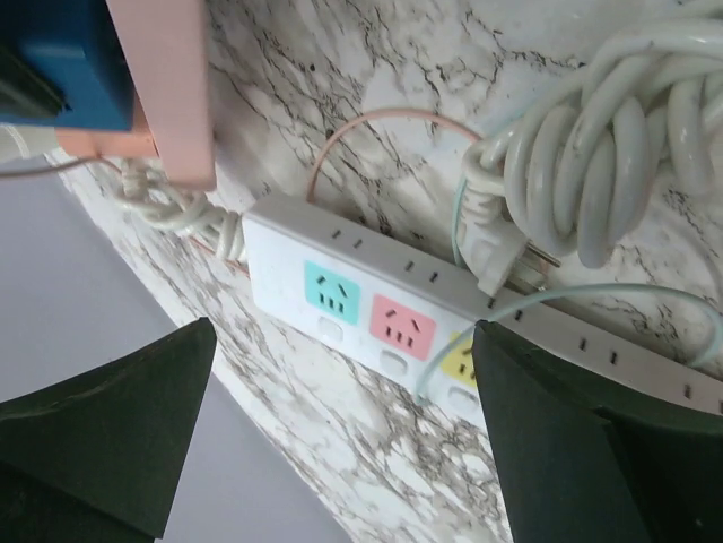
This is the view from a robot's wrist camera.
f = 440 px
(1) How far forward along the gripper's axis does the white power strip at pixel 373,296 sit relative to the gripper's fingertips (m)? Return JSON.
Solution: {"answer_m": 0.048}
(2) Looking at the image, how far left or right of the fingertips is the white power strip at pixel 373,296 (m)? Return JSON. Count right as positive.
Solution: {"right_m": 0.011}
